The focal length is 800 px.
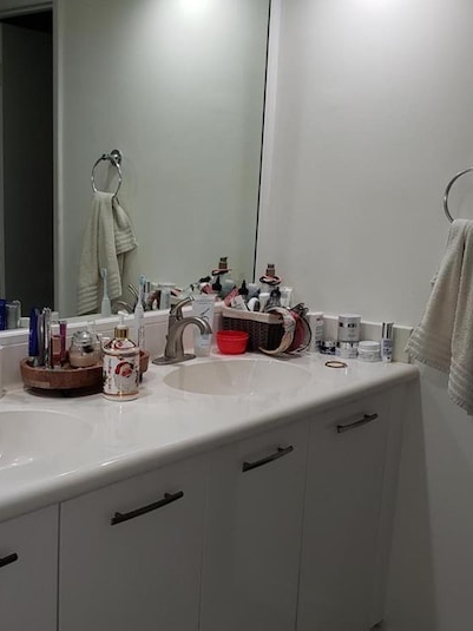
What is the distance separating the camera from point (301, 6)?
2.37m

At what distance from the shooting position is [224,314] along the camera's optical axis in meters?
2.35

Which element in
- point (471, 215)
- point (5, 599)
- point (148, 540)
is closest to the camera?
point (5, 599)

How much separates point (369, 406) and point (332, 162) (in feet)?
2.39

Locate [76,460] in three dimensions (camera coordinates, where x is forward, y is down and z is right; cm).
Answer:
(136, 25, -28)

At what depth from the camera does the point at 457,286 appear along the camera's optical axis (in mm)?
2075

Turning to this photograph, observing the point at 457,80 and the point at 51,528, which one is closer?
the point at 51,528

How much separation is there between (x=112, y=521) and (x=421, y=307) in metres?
1.17

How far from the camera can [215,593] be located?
1.68 meters

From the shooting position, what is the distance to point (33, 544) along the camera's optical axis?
1273mm

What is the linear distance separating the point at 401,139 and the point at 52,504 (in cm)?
142

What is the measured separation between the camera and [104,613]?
1420 mm

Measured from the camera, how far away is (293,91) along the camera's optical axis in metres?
2.41

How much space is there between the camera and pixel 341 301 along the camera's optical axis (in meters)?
2.38

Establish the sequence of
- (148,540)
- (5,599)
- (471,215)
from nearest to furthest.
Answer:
1. (5,599)
2. (148,540)
3. (471,215)

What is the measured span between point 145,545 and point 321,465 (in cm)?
60

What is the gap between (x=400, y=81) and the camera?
2.20 m

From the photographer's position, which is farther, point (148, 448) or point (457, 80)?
point (457, 80)

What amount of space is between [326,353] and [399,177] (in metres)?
0.53

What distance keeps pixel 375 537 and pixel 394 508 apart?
0.11 meters

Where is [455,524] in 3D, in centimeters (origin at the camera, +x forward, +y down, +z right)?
(220, 58, 61)

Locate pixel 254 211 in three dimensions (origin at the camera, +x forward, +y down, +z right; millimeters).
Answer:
(2511, -320, 54)
